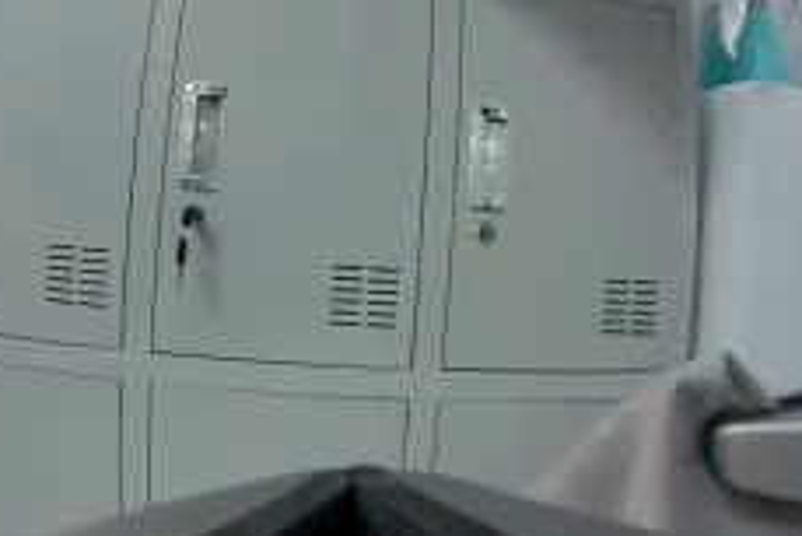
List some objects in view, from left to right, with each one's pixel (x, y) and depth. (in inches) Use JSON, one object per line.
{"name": "white cabinet", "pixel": [201, 439], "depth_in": 19.8}
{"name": "white cabinet", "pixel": [492, 443], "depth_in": 20.5}

